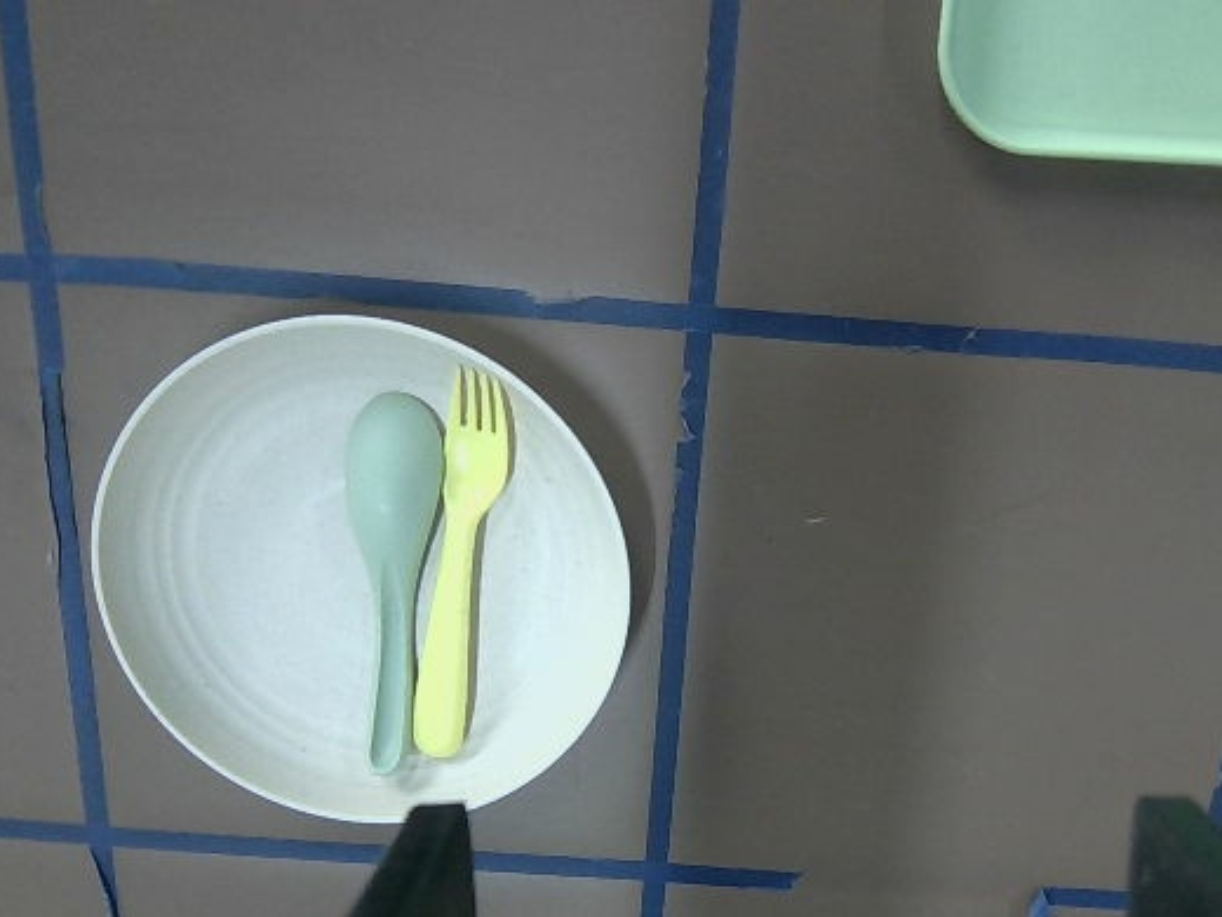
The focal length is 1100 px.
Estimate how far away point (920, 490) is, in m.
0.423
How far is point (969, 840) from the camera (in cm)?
47.1
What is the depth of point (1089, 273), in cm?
39.8
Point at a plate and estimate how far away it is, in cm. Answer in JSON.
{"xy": [233, 593], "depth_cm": 43.2}
